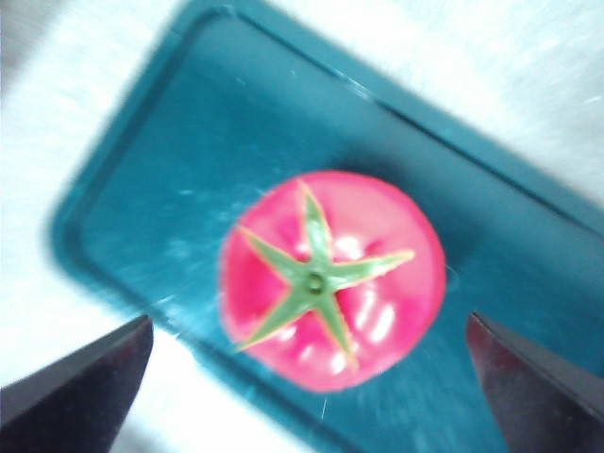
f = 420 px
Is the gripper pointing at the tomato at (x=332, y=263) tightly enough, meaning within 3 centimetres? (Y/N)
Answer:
Y
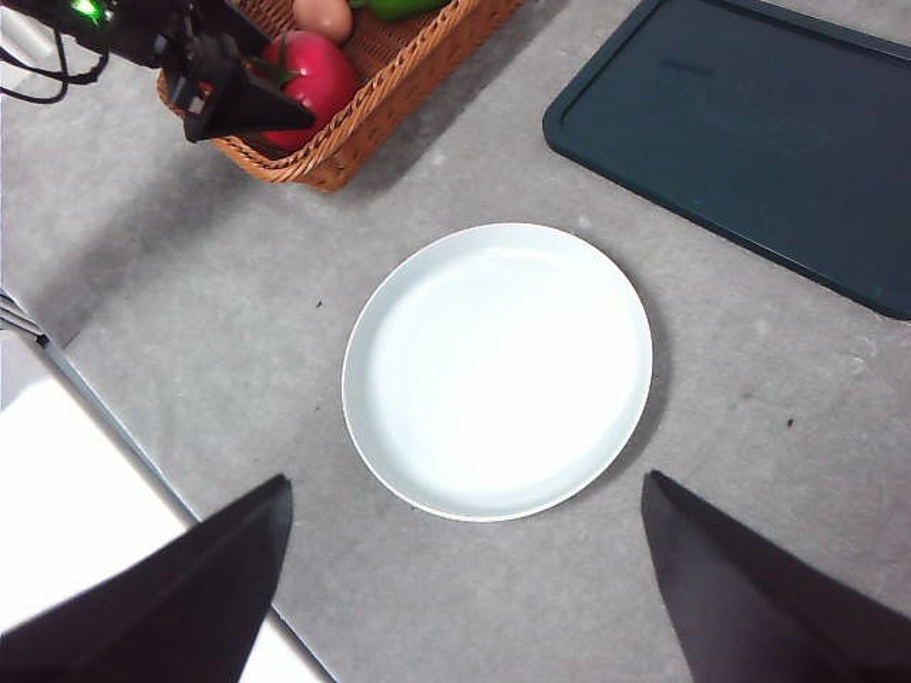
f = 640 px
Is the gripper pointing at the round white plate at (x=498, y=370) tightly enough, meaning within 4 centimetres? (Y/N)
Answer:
N
